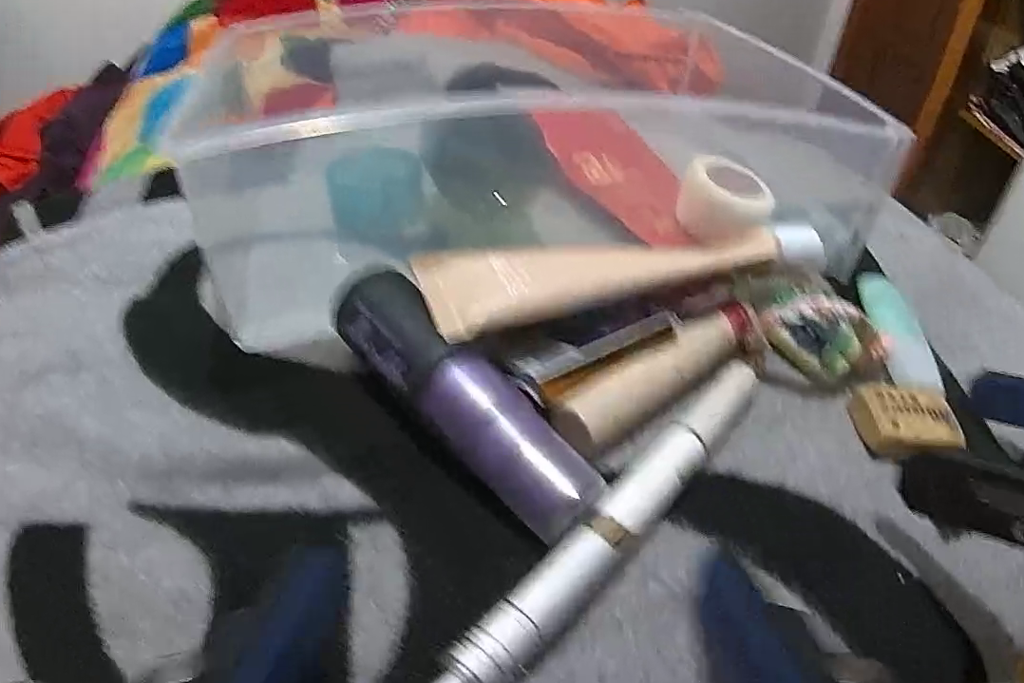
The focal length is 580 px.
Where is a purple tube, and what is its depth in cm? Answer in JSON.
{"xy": [467, 401], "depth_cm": 13.5}
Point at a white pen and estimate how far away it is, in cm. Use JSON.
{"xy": [499, 650], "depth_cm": 10.2}
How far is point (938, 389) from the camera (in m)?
0.168
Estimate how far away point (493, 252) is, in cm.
16.3
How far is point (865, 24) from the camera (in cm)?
164.5
